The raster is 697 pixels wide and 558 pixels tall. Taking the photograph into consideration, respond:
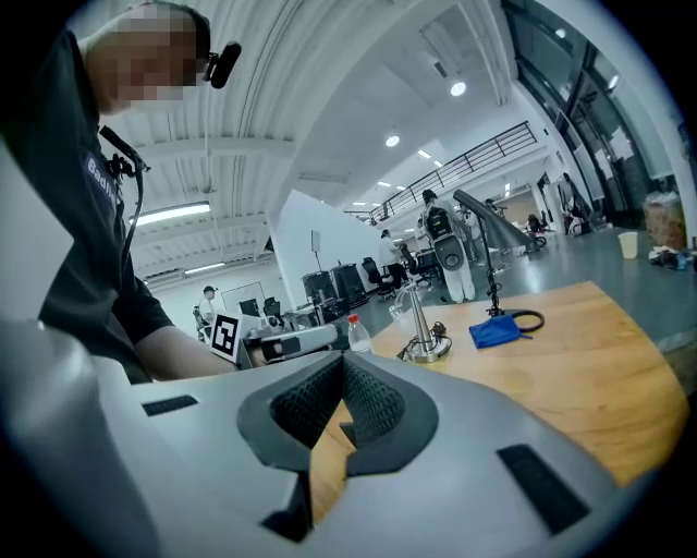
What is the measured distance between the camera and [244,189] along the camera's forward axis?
7.352ft

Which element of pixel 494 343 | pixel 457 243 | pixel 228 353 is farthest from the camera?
pixel 457 243

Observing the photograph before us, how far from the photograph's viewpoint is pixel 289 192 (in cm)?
244.5

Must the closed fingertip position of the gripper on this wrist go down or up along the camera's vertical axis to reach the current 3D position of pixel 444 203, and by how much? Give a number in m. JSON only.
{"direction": "up", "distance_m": 0.912}

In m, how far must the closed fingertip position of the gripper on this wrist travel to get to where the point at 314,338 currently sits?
0.114

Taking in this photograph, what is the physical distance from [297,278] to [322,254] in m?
0.851

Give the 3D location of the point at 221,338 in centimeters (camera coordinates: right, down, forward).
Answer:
(-18.5, 9.2, 19.7)

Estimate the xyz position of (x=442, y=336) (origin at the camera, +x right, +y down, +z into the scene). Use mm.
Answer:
(342, 220, 529)

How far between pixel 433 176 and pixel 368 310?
4.924 meters

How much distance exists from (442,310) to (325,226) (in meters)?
3.640

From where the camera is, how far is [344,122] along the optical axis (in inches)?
98.79

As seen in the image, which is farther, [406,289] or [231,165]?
[231,165]

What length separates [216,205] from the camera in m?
2.276

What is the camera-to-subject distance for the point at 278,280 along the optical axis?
4.516 meters

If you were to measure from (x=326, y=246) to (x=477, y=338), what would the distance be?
369.3cm

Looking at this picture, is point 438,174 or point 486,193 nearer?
point 486,193

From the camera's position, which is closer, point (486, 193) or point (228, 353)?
point (228, 353)

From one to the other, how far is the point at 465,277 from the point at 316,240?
8.251ft

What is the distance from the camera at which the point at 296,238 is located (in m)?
3.466

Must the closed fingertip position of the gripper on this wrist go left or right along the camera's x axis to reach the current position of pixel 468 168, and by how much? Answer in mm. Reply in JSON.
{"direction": "right", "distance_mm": 3542}

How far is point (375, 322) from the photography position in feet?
8.662

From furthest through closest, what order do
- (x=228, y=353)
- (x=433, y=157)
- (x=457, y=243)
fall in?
(x=433, y=157)
(x=457, y=243)
(x=228, y=353)

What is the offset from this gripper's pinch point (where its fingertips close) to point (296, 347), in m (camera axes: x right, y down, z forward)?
(-0.061, 0.042, 0.097)

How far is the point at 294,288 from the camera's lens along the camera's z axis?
10.689ft

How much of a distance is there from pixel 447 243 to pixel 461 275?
492mm

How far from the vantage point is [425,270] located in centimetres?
348.3

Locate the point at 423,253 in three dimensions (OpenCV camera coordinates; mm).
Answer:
(1660, -495, 3448)
